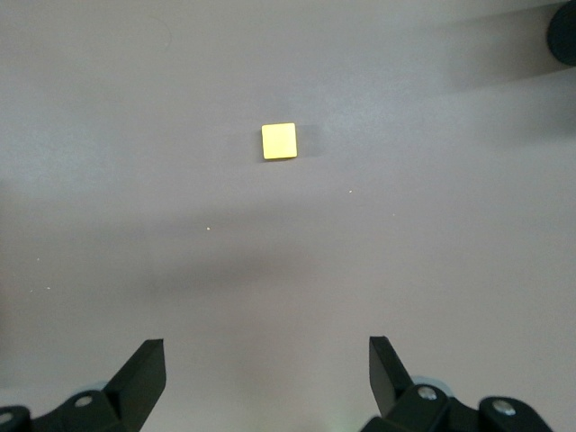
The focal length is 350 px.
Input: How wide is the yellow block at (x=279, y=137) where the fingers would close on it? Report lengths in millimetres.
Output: Approximately 50 millimetres.
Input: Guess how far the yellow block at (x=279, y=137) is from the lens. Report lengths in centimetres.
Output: Approximately 52.3 centimetres.
